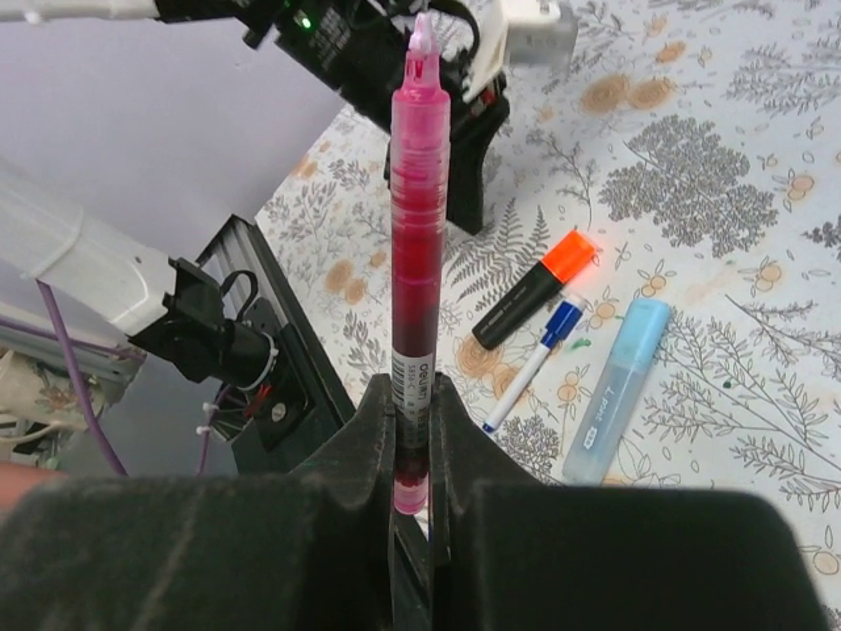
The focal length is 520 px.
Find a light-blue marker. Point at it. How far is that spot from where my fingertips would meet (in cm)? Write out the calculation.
Where the fingertips would meet: at (416, 387), depth: about 14.9 cm
Light-blue marker: at (606, 420), depth: about 29.8 cm
Ahead = object depth - fingertip depth = 29.8 - 14.9 = 14.9 cm
Right of the fingertips: about 10.9 cm
Down from the fingertips: about 3.8 cm
Straight-line distance = sqrt(ahead^2 + right^2 + down^2) = sqrt(14.9^2 + 10.9^2 + 3.8^2) = 18.8 cm
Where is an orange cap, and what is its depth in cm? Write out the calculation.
Location: (573, 253)
Opposite edges: (552, 273), (586, 239)
Span in pixels = sqrt((586 - 552)^2 + (273 - 239)^2) = 48 px
Physical span: about 3.4 cm
Distance = focal length * physical span / span in pixels = 520 * 3.4 / 48 = 36.8 cm
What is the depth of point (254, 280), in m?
0.65
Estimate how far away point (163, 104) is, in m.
0.65
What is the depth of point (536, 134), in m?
0.45
